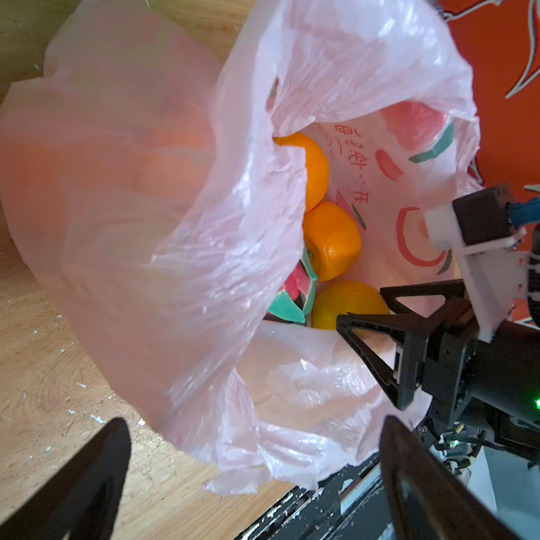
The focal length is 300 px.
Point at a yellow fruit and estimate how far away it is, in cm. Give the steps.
Position in the image: (349, 297)
Opposite edges: (312, 313), (379, 293)
Span in the image = √((379 − 312)² + (313 − 293)²) = 70 px
Real span ≈ 6.7 cm
Distance = focal length × real span / span in the image = 300 × 6.7 / 70 = 28.7 cm
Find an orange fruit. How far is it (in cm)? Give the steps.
Position in the image: (331, 233)
Opposite edges: (321, 202), (342, 273)
Span in the image = √((342 − 321)² + (273 − 202)²) = 74 px
Real span ≈ 6.6 cm
Distance = focal length × real span / span in the image = 300 × 6.6 / 74 = 26.8 cm
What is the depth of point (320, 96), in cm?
15.4
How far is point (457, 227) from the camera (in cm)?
19.9
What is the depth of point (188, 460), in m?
0.251
